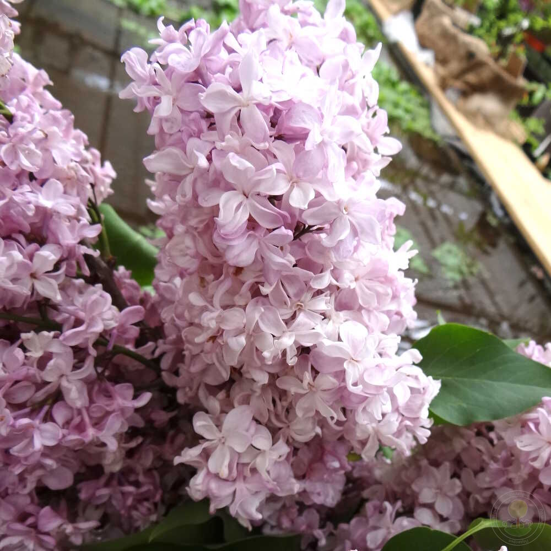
What's the difference between how far the spot at 64,18 is and how far the spot at 331,51 is from the camera? Tell me briefly.
Answer:
The spot at 64,18 sits 89.3 cm further back.
the spot at 425,256 further from lens than the spot at 397,318
Return a boolean.
Answer:
true
depth of the paving stone located at 128,156
Tell me briefly.
Answer:
About 110.0 cm.
